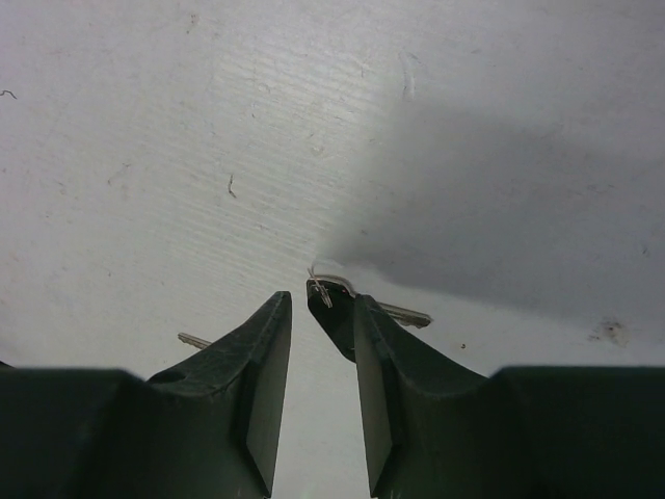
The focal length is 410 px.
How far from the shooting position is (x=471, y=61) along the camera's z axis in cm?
10.5

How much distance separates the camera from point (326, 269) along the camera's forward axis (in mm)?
168

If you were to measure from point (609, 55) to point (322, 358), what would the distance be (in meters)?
0.165

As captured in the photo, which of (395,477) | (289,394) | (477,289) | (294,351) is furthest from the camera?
(289,394)

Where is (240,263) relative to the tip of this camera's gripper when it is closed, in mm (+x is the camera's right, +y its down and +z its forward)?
(-38, -12, 36)

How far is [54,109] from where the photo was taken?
168mm

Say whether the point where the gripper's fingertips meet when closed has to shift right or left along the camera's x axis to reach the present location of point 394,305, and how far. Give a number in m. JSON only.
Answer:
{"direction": "right", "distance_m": 0.029}

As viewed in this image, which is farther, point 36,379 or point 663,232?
point 663,232

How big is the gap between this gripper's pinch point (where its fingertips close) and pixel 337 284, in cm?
2.1

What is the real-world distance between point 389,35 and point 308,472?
0.295 m

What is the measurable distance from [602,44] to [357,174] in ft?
0.237

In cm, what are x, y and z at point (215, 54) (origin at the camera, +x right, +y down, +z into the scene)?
(-3.6, -6.1, 12.9)

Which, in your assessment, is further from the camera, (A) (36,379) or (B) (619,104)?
(B) (619,104)

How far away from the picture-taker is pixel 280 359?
11.5 centimetres

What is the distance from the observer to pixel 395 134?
0.124 metres

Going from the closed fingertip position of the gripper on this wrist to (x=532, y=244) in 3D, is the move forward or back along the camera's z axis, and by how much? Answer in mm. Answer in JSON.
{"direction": "back", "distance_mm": 20}

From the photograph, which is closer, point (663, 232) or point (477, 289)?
point (663, 232)

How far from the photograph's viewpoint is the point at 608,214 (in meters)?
0.116

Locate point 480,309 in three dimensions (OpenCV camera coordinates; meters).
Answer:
(0.056, 0.023, 0.152)

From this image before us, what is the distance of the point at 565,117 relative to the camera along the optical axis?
0.345 feet

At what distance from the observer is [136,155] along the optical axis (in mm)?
167

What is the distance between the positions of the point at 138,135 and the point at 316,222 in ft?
0.258

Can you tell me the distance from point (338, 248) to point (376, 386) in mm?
81

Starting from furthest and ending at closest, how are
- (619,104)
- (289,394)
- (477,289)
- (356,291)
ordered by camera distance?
(289,394), (356,291), (477,289), (619,104)

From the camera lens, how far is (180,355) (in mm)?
258

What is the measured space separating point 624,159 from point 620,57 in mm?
26

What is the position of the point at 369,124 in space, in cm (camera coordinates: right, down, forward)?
(1.2, -3.8, 12.5)
